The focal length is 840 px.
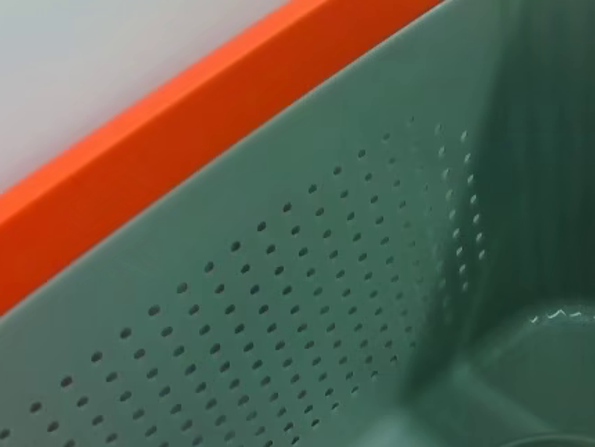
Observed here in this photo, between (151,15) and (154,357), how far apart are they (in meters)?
0.096

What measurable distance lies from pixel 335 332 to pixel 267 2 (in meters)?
0.119

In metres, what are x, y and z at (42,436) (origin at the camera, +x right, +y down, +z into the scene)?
(-0.070, 0.058, 0.232)

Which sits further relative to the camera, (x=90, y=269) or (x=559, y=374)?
(x=559, y=374)

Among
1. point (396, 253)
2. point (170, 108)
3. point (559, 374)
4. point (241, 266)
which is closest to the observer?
point (170, 108)

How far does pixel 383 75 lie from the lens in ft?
0.826

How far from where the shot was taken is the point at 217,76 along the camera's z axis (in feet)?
0.713

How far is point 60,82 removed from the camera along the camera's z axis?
0.700 feet

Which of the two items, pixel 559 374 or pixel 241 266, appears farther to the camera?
pixel 559 374

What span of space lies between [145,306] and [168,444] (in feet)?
0.191

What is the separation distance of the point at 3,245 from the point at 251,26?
3.32 inches

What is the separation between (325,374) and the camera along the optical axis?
0.308 m

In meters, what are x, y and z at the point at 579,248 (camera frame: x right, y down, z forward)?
(0.113, 0.010, 0.336)

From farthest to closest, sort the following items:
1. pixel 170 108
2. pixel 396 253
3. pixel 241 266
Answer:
pixel 396 253 > pixel 241 266 > pixel 170 108

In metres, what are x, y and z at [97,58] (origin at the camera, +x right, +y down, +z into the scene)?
(-0.050, -0.041, 0.217)

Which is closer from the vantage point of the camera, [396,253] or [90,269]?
[90,269]

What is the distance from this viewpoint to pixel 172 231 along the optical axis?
0.229 meters

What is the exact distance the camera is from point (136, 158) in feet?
0.697

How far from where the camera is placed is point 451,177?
0.967ft

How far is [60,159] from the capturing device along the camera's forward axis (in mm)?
206

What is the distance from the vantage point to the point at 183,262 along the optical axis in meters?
0.237

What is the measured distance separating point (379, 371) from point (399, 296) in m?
0.036

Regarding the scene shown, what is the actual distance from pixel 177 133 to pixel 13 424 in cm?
8.8
